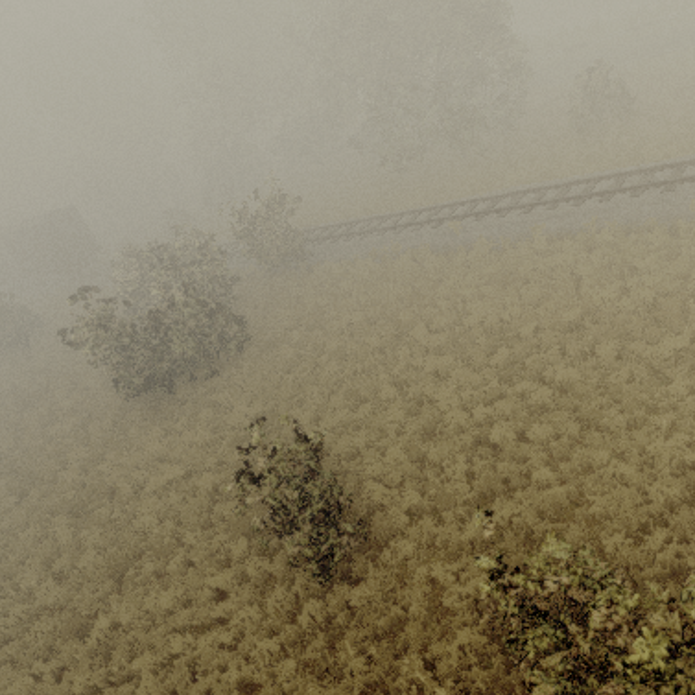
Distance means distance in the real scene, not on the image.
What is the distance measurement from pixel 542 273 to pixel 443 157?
66.7 ft

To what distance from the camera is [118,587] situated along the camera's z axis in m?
14.5

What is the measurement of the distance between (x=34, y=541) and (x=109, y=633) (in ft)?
20.3

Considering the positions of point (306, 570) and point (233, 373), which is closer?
point (306, 570)

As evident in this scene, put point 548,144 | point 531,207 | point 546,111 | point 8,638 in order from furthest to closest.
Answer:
point 546,111 → point 548,144 → point 531,207 → point 8,638

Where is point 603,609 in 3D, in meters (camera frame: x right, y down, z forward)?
(2.59, 2.64, 5.47)

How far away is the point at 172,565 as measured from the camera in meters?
13.8

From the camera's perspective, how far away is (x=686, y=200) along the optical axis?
61.4 feet

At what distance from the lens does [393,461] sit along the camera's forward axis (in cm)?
1386

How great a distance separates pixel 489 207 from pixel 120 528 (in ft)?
60.6

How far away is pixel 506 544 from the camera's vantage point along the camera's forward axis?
10133 mm

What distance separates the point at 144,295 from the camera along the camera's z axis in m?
31.6

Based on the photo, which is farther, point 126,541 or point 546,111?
point 546,111

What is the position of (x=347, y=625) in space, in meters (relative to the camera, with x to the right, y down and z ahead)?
(0.02, 5.29, 10.68)

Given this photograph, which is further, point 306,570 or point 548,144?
point 548,144

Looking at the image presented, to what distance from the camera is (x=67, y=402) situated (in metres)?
26.5

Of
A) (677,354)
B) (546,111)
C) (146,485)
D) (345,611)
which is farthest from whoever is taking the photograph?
(546,111)
